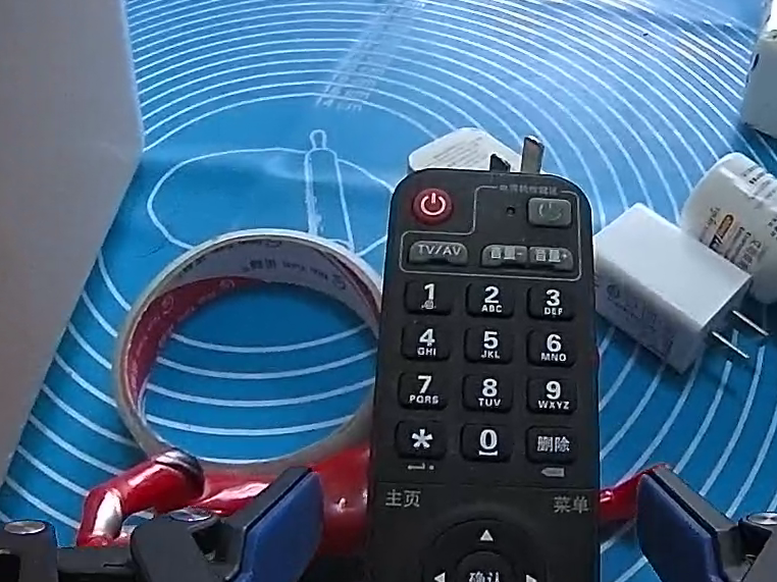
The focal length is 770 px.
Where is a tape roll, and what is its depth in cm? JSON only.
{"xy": [250, 348], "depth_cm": 21.9}
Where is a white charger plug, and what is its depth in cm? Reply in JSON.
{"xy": [673, 302], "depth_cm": 21.4}
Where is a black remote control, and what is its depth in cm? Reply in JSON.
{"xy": [484, 409], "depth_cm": 15.8}
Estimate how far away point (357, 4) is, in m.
0.361
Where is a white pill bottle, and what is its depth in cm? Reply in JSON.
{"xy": [775, 230], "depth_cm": 22.3}
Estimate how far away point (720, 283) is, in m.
0.220
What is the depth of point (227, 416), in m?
0.204
